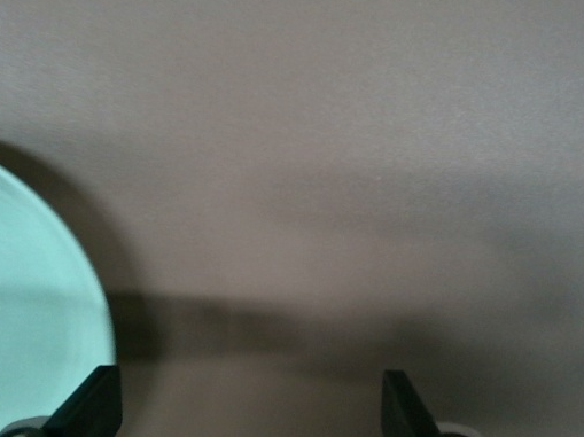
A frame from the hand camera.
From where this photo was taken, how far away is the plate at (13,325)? 20.7 centimeters.
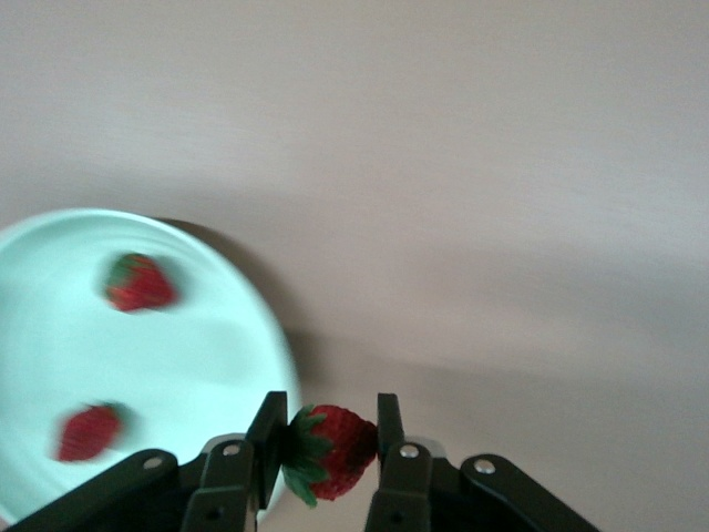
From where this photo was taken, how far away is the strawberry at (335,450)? 13.8 centimeters.
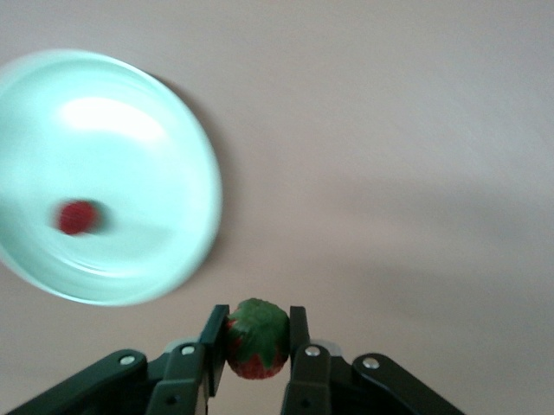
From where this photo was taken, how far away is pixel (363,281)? 29.3 centimeters.
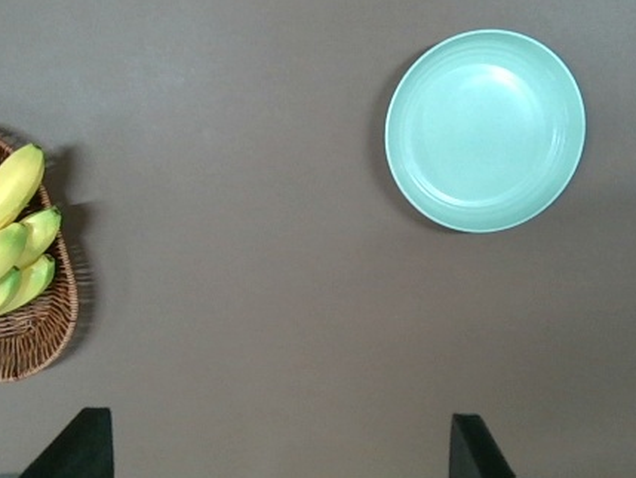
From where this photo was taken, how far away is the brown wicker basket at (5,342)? 63.3 centimeters.
